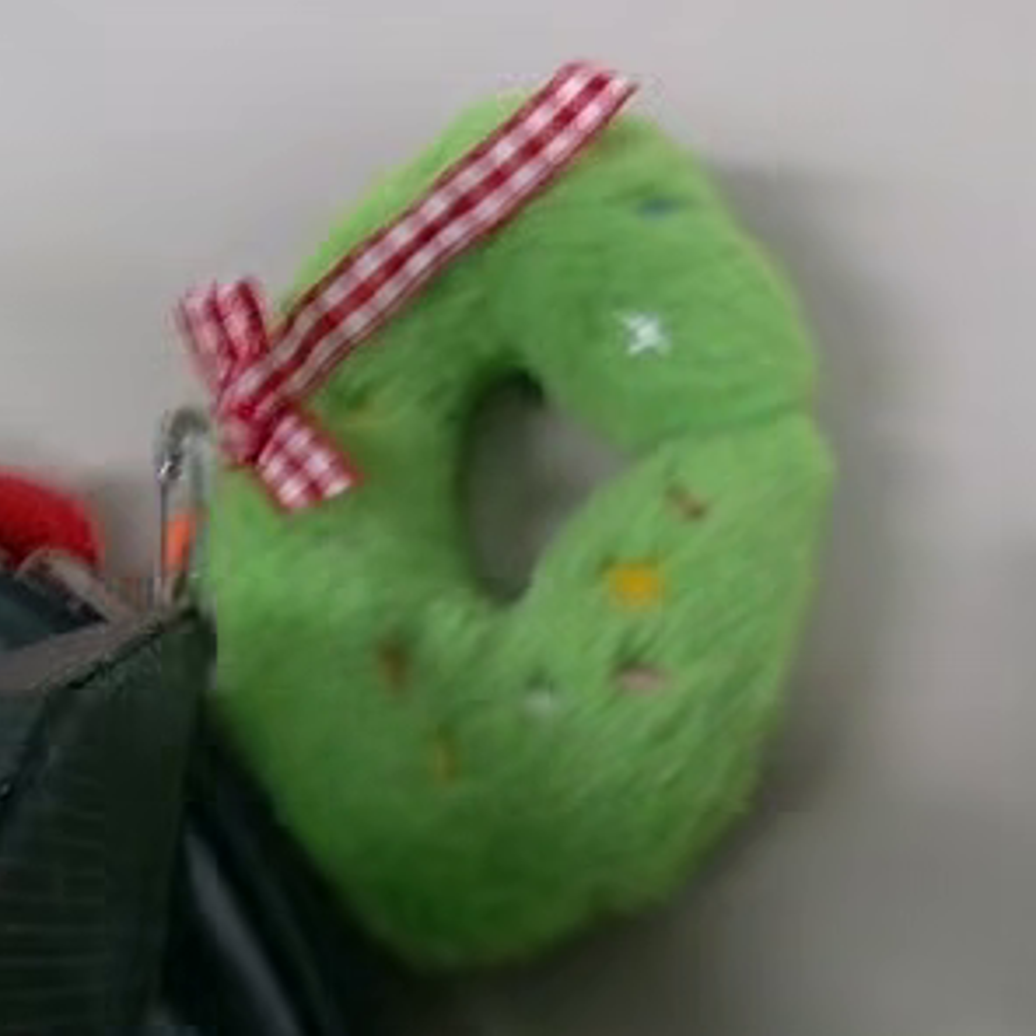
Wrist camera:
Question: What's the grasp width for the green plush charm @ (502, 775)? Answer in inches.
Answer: about 2.2 in

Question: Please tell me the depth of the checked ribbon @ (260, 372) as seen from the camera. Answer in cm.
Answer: about 11.6 cm

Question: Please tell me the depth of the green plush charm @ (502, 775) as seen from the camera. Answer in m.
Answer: about 0.103 m

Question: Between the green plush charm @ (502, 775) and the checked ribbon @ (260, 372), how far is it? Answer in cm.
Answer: about 4.0 cm

